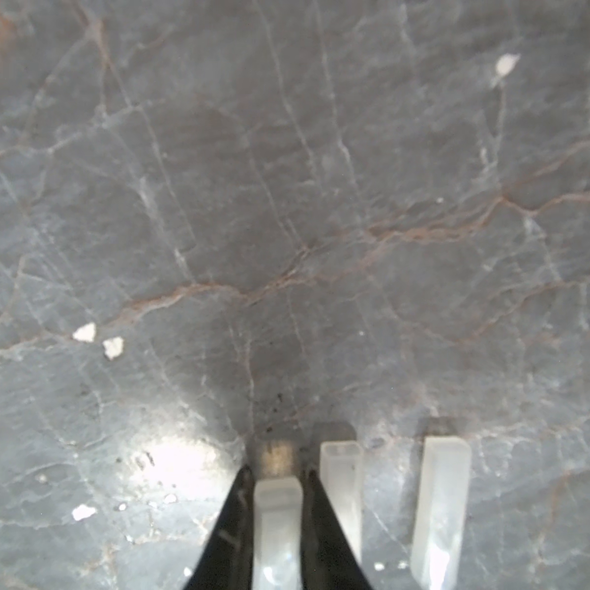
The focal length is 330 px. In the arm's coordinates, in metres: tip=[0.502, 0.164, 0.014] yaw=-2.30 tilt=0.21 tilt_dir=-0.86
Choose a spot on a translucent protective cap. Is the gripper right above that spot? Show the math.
Translucent protective cap: pixel (277, 515)
Going straight down, the gripper lands at: (283, 483)
Gap right in the image ≈ -0.002 m
Gap up in the image ≈ 0.005 m (as if seen from straight overhead; perspective puts the point's pixel below the landing spot)
Image right, in the arm's axes = (cos(yaw), sin(yaw)) = (cos(-2.30), sin(-2.30)) = (-0.666, -0.746)
Image up, in the arm's axes = (-sin(yaw), cos(yaw)) = (0.746, -0.666)
Move = gap right × image right + gap up × image up = -0.002 × (-0.666, -0.746) + 0.005 × (0.746, -0.666) = (0.005, -0.002) m
New position = tip + move = (0.502, 0.164) + (0.005, -0.002) = (0.507, 0.162) m
Distance to move = √(0.005² + (-0.002)²) = 0.005 m
Lined up (within 0.02 m)? 0.005 < 0.02, so yes
